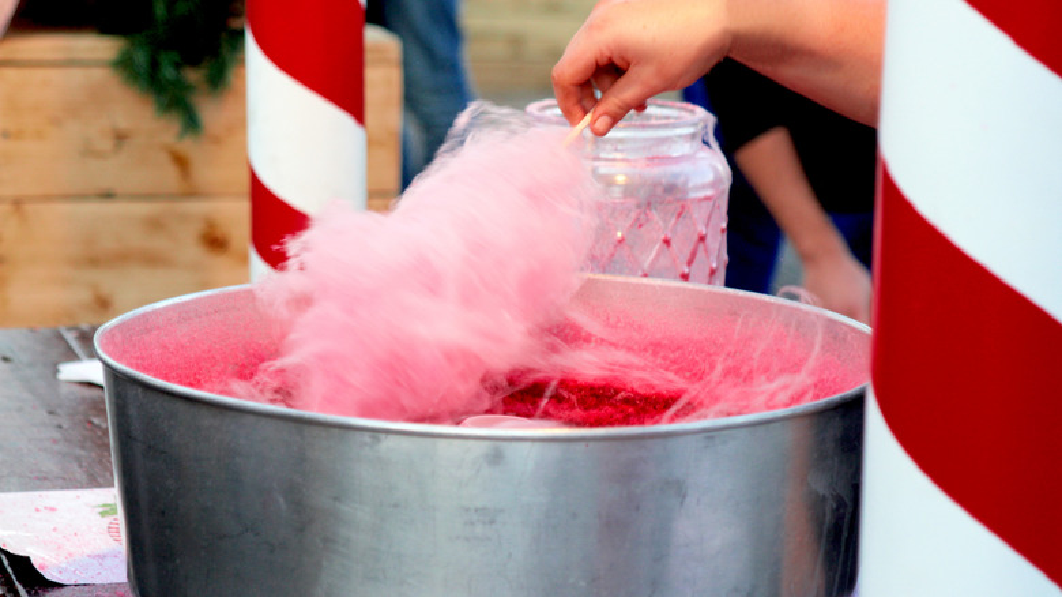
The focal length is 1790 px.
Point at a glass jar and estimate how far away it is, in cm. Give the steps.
Location: (658, 192)
Edges: (628, 116), (693, 280)
Span in the image = sqrt((693 - 628)^2 + (280 - 116)^2) = 176 px
Real span: about 20.2 cm
Depth = focal length * real span / span in the image = 1790 * 20.2 / 176 = 205.4 cm
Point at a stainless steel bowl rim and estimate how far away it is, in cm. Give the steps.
Location: (475, 432)
Edges: (100, 356), (857, 394)
Span in the image = sqrt((857 - 100)^2 + (394 - 356)^2) = 758 px
Real span: about 56.1 cm
Depth = focal length * real span / span in the image = 1790 * 56.1 / 758 = 132.5 cm
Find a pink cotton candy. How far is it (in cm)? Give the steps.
Location: (432, 285)
Edges: (263, 400), (587, 173)
Span in the image = sqrt((587 - 263)^2 + (400 - 173)^2) = 396 px
Real span: about 32.9 cm
Depth = focal length * real span / span in the image = 1790 * 32.9 / 396 = 148.7 cm
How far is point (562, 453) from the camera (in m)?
1.318
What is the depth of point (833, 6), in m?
1.593
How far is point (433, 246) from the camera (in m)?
1.467
